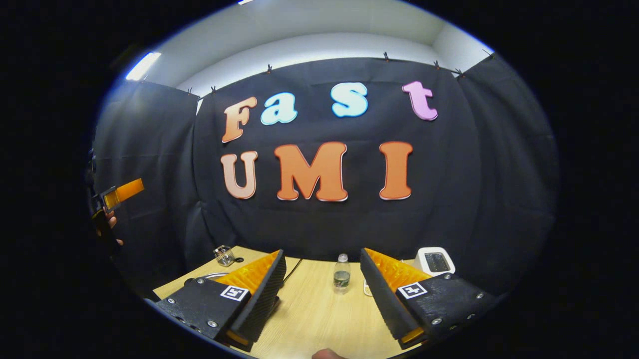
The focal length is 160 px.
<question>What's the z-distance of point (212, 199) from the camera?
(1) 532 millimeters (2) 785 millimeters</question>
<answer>(2) 785 millimeters</answer>
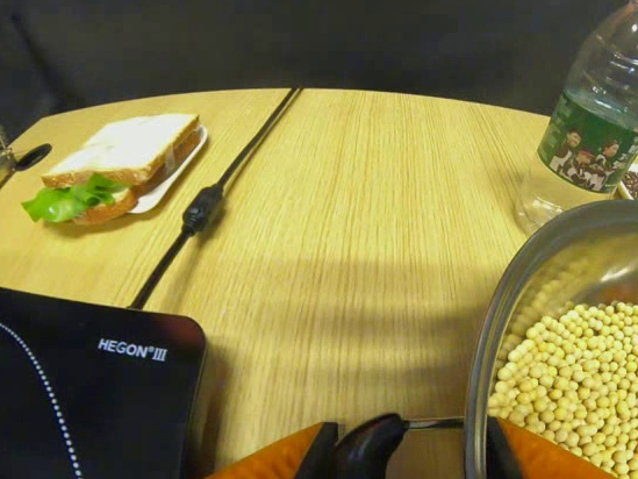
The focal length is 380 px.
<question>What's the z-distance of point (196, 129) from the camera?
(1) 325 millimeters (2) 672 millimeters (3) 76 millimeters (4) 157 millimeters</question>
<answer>(1) 325 millimeters</answer>
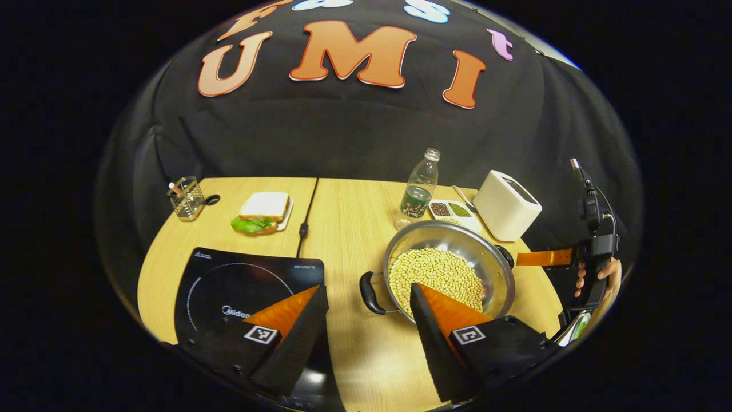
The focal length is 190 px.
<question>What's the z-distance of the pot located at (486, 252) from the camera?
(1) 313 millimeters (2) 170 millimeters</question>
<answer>(1) 313 millimeters</answer>
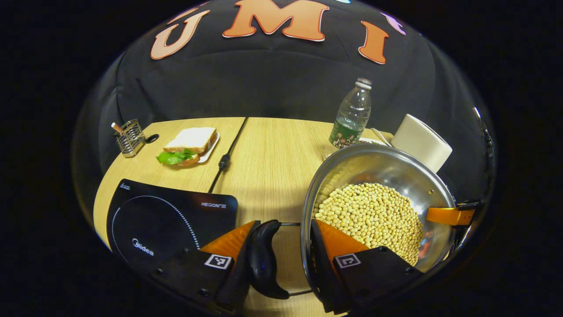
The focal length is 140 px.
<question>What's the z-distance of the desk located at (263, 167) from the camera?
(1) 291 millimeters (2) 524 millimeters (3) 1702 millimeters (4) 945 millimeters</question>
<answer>(1) 291 millimeters</answer>
